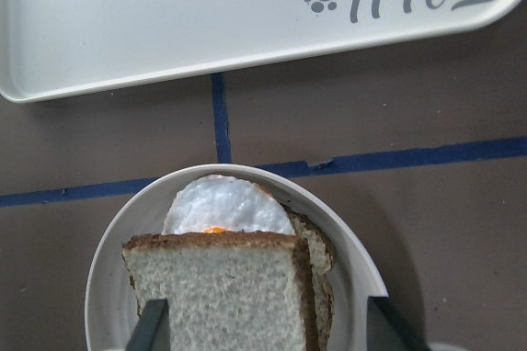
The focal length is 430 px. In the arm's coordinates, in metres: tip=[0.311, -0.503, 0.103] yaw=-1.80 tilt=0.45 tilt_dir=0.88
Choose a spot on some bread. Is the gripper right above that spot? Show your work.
Bread: at (223, 299)
Where the gripper would land: (305, 289)
Gap right in the image ≈ -0.045 m
Gap up in the image ≈ -0.008 m
Image right, in the arm's axes = (cos(yaw), sin(yaw)) = (cos(-1.80), sin(-1.80)) = (-0.227, -0.974)
Image up, in the arm's axes = (-sin(yaw), cos(yaw)) = (0.974, -0.227)
Move = gap right · image right + gap up · image up = -0.045 · (-0.227, -0.974) + (-0.008) · (0.974, -0.227) = (0.002, 0.046) m
New position = tip + move = (0.311, -0.503) + (0.002, 0.046) = (0.313, -0.457) m
Length of the move = √(0.002² + 0.046²) = 0.046 m
Lined up (within 0.02 m)? 0.046 ≥ 0.02, so no
